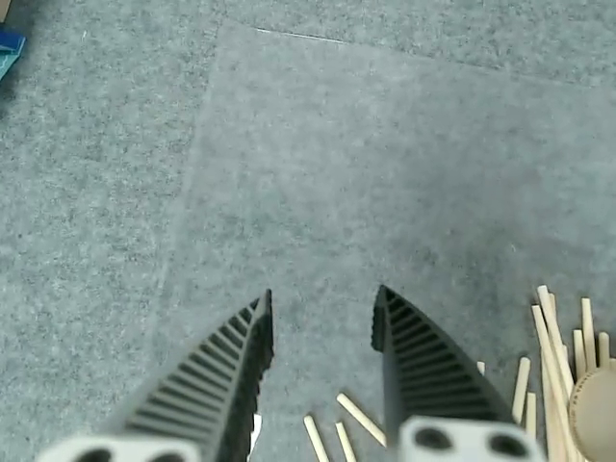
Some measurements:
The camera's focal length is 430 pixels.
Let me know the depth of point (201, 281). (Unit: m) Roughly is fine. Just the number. 0.30
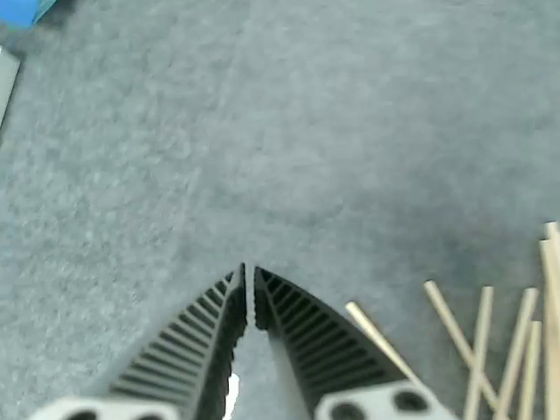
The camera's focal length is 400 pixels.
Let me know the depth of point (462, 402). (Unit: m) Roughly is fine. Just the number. 0.27
